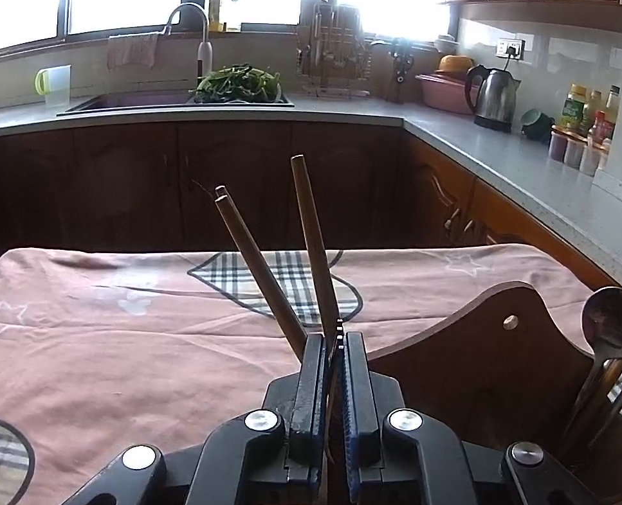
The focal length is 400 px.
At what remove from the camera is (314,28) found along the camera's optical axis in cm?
135.3

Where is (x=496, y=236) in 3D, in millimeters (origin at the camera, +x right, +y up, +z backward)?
(388, 33, -768)

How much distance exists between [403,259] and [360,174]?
2.651ft

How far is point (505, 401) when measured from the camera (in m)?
0.152

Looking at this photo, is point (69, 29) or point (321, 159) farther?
point (69, 29)

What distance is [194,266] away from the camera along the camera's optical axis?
45.9 centimetres

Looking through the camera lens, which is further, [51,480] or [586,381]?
[51,480]

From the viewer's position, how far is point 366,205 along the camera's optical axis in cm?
132.8

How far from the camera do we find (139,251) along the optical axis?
1286mm

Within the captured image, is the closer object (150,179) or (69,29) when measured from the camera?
(150,179)

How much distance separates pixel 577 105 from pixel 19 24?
2.476m

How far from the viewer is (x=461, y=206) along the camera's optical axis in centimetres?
90.0

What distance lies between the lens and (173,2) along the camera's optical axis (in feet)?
4.978

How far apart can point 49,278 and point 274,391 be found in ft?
1.427

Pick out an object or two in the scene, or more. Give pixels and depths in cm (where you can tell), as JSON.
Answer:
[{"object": "sink", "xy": [143, 102]}, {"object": "metal spoon", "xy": [612, 330], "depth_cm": 13.7}, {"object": "table", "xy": [91, 336], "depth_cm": 33.6}]

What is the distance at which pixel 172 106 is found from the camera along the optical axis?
1155mm

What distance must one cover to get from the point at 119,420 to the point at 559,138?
46.06 inches

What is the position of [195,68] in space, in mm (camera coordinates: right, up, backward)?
(-485, 760, -1477)
